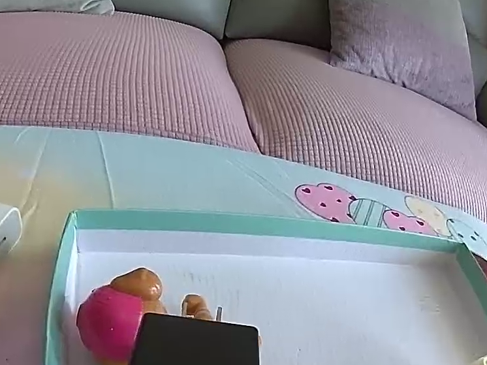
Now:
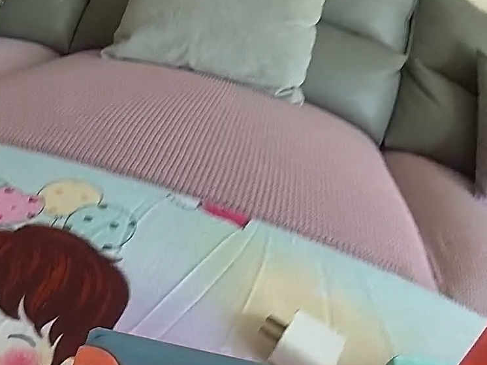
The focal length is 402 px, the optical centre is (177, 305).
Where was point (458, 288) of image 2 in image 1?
[286, 145]
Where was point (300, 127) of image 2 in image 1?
[98, 33]
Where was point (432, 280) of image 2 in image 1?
[251, 143]
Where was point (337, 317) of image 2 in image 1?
[42, 193]
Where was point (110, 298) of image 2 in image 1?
out of view
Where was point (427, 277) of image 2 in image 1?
[240, 141]
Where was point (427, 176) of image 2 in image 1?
[269, 53]
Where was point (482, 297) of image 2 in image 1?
[322, 150]
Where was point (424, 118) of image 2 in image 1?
[264, 0]
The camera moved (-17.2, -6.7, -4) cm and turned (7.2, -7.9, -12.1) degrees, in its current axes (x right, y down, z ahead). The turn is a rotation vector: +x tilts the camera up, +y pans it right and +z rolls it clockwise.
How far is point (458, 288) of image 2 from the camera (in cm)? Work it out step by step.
In image 1: (286, 145)
Lens distortion: too large to triangulate
Estimated depth ≈ 44.9 cm
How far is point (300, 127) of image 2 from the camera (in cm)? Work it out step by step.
In image 1: (98, 33)
Lens distortion: too large to triangulate
Estimated depth ≈ 60.3 cm
